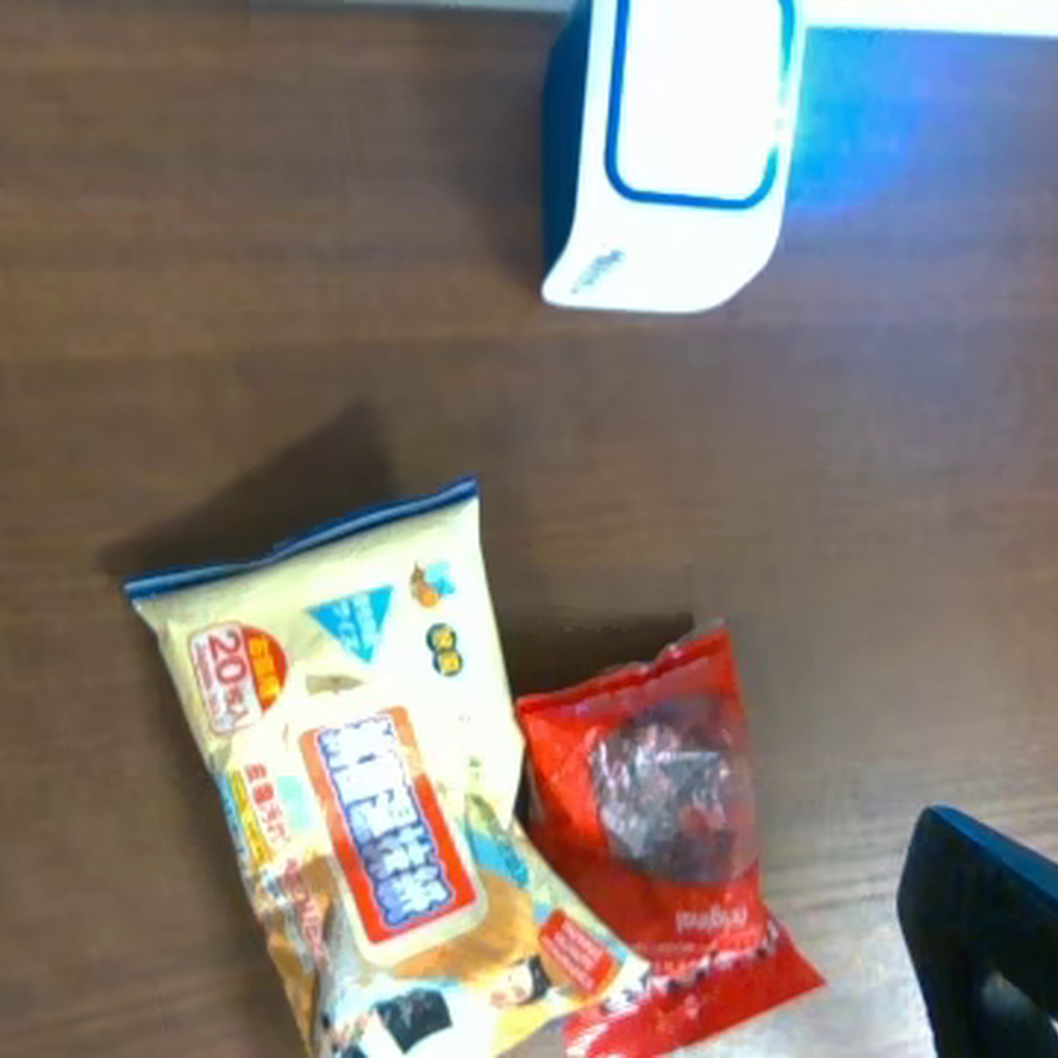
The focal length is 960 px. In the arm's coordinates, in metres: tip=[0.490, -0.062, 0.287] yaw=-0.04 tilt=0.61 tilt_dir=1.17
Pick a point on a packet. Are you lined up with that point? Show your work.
Packet: at (442, 950)
Going straight down, the gripper lands at: (263, 702)
Error right in the picture ≈ 0.066 m
Error up in the picture ≈ -0.086 m
Picture right, in the arm's axes = (cos(yaw), sin(yaw)) = (cos(-0.04), sin(-0.04)) = (0.999, -0.040)
Picture up, in the arm's axes = (-sin(yaw), cos(yaw)) = (0.040, 0.999)
Move = error right × picture right + error up × picture up = 0.066 × (0.999, -0.040) + (-0.086) × (0.040, 0.999) = (0.062, -0.089) m
New position = tip + move = (0.490, -0.062) + (0.062, -0.089) = (0.552, -0.151) m
Distance to move = √(0.062² + (-0.089)²) = 0.108 m
Lined up (within 0.02 m)? 0.108 ≥ 0.02, so no
